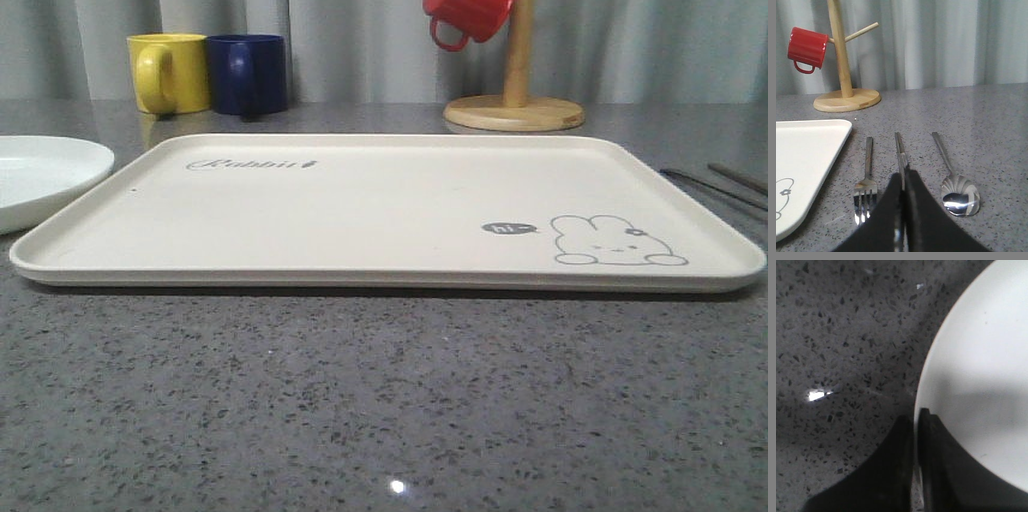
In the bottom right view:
**So how far away from us is the white plate @ 1010,365 in this picture (centimetres)?**
12.8

**Camera distance of the point at 819,416 (centimetres)?**
12.8

**Depth estimate for the point at 816,300, please. Answer in centimetres.**
11.8

**I need to know: is the point at 1016,320 over 8 cm from the camera? True or false?**
true

**What distance is there between the point at 942,271 and the point at 826,272 (centimetres)?**
5.3

**Compute the depth of the point at 909,334 in camera coordinates. Answer in centimetres.**
12.2

